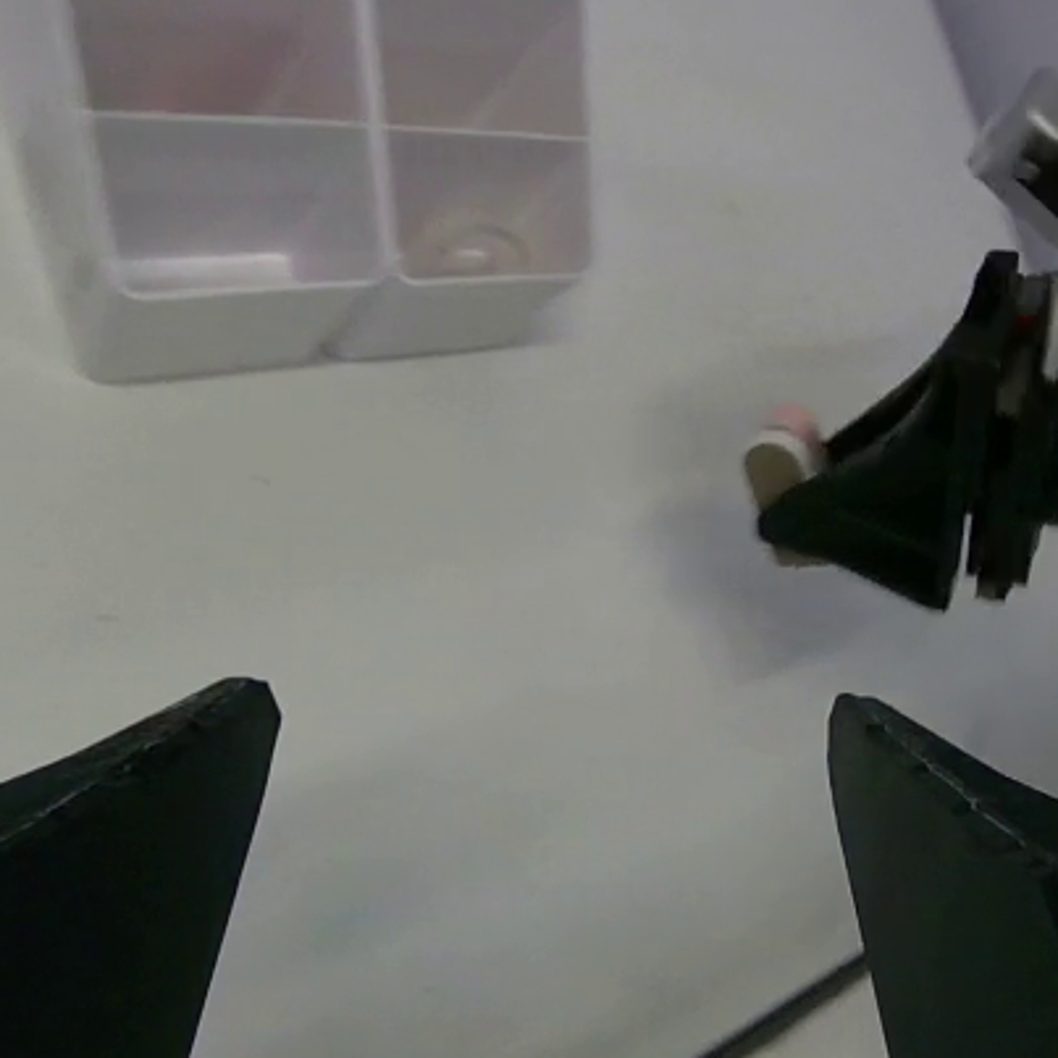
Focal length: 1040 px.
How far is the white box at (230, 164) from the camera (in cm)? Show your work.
True span ~ 20.1 cm
Edge pixels: (23, 170), (585, 155)
Span in the image = sqrt((585 - 23)**2 + (170 - 155)**2) = 562 px
Distance from the camera = focal length * true span / span in the image = 1040 * 20.1 / 562 = 37.2 cm
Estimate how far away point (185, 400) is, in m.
0.383
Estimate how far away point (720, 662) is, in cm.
50.0
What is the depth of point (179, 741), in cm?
11.9
